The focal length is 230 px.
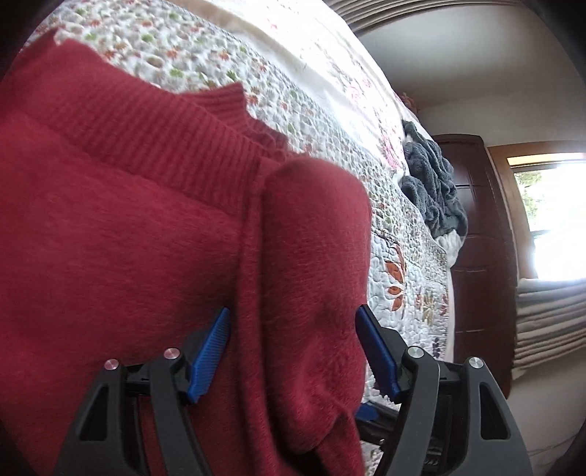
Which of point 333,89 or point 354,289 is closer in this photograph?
point 354,289

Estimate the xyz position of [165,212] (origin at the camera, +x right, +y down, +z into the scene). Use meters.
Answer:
(-0.068, -0.019, 0.105)

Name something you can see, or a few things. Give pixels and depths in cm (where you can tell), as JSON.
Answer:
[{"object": "bright window", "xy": [549, 220]}, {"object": "grey fluffy blanket", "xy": [432, 183], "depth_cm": 73.5}, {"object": "folded sleeve", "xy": [315, 256]}, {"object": "flowered quilt", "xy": [403, 278], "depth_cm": 38.2}, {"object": "dark wooden cabinet", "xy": [480, 256], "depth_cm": 94.1}, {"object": "red knit sweater", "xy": [110, 238], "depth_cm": 7.8}]

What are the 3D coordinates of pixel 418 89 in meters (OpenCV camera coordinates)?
(1.032, -1.312, 1.285)

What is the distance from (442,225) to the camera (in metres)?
0.826

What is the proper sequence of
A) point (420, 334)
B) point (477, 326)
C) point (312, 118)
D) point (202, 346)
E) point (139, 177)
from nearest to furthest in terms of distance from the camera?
point (202, 346) < point (139, 177) < point (312, 118) < point (420, 334) < point (477, 326)

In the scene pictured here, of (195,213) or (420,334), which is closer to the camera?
(195,213)

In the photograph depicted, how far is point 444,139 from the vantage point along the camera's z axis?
1205mm

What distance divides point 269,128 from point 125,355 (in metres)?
0.203

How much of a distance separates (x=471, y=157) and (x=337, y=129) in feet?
4.789

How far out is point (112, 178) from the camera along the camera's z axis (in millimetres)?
84

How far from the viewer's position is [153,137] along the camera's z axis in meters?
0.103

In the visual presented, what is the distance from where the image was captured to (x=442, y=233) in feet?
2.803

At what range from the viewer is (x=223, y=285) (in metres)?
0.118

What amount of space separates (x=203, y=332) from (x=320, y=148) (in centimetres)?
26.6

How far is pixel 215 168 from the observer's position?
13.7 centimetres

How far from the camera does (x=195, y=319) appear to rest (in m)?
0.101

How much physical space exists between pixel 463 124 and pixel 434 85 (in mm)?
403
